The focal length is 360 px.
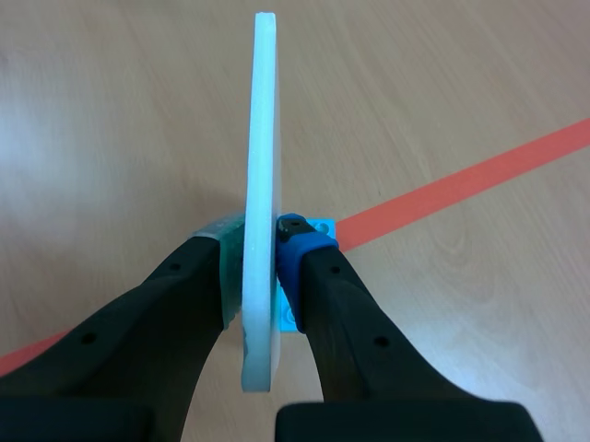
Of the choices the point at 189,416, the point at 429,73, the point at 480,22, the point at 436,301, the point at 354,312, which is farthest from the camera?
the point at 480,22

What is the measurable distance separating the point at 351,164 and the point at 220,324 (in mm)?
173

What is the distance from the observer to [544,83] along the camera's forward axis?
0.961 ft

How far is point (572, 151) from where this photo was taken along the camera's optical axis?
0.272m

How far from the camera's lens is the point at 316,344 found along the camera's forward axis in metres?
0.090

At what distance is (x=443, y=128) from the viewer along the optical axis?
0.270 m

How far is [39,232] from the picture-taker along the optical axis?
0.222m

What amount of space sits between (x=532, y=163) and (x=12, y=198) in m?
0.361

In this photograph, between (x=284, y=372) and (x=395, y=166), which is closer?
(x=284, y=372)

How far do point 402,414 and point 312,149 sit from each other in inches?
8.73

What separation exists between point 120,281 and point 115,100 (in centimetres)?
13.2

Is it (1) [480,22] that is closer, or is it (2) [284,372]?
(2) [284,372]

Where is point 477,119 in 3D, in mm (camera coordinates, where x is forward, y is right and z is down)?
(275, 136, -77)

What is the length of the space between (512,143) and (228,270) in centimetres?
25.5

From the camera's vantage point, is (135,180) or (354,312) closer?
(354,312)

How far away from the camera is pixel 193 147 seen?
24.9 centimetres

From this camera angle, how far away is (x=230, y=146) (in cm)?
25.1

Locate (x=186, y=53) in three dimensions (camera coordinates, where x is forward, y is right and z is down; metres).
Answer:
(0.275, -0.088, -0.127)

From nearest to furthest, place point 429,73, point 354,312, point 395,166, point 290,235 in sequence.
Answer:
point 354,312
point 290,235
point 395,166
point 429,73

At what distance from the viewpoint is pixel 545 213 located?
0.830ft

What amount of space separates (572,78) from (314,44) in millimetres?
217

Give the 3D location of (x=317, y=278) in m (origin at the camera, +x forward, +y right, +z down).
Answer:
(0.084, 0.004, 0.014)

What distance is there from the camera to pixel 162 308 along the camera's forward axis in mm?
75
